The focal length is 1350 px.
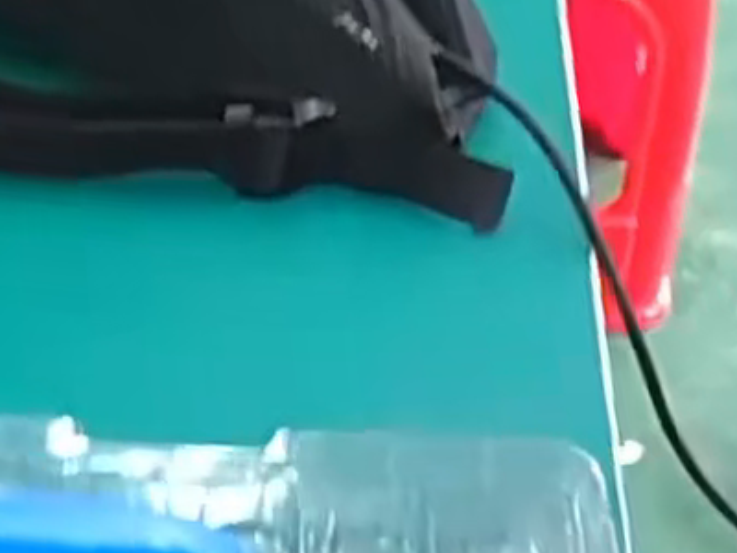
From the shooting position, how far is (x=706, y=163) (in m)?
1.576

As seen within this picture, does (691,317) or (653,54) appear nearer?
(653,54)

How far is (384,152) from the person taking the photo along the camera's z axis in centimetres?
47.6

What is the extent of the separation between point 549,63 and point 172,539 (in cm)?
138.7

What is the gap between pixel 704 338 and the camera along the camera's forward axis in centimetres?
144.4

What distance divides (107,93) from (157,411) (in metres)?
0.138

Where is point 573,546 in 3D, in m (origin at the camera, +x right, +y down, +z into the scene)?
(0.051, 0.067, 0.342)

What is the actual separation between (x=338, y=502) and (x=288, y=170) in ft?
0.534

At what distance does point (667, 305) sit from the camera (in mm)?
1427

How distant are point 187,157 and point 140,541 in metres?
0.211

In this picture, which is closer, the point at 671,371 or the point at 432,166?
the point at 432,166

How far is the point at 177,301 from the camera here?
0.511m

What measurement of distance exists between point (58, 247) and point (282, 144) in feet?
0.319

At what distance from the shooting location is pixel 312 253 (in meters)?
0.496

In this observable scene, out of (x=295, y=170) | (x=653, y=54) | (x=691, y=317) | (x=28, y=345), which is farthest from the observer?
(x=691, y=317)

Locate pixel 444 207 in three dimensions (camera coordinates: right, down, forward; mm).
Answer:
(27, -25, 480)

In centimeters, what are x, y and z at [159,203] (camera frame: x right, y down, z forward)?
(-7.6, -2.6, 48.3)

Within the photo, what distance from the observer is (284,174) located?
47.4 cm

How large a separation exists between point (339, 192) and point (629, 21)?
850 millimetres

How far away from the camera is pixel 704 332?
1449 mm

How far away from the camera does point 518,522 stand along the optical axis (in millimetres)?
342

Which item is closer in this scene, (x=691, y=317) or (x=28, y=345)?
(x=28, y=345)

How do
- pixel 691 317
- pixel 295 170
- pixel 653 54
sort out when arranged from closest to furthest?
pixel 295 170
pixel 653 54
pixel 691 317
